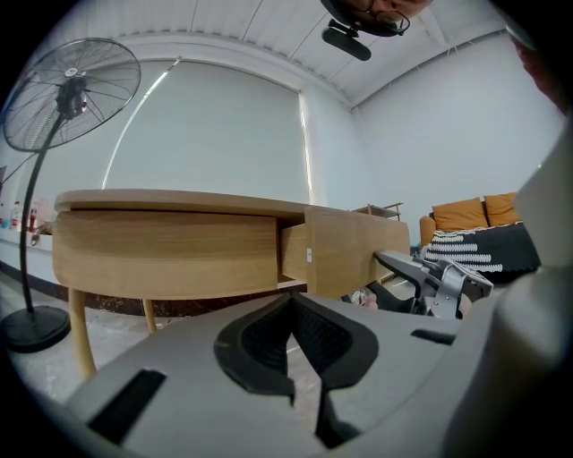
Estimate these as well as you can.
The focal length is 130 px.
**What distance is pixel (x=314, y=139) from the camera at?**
The camera is 1.31 m from pixel (x=314, y=139).

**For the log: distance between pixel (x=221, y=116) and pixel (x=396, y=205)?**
Close to 2.05 m.

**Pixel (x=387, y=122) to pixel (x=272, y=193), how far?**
Best guess: 2.12 m.

